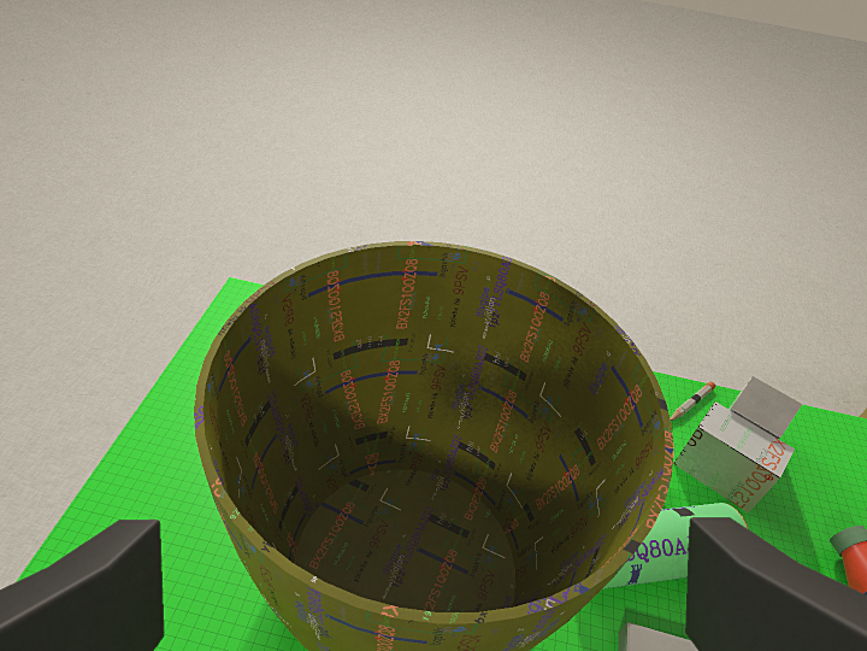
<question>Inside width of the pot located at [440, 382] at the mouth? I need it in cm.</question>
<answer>24</answer>
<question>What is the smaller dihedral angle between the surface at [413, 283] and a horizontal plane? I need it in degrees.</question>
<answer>86</answer>
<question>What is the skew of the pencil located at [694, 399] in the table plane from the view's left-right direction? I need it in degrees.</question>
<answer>41</answer>
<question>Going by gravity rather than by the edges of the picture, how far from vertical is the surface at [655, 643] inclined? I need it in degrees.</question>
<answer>90</answer>
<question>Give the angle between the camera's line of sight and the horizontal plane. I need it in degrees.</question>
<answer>44</answer>
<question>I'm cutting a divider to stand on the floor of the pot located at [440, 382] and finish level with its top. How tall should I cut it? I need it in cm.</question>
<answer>22</answer>
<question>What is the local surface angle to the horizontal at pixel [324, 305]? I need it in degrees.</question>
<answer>85</answer>
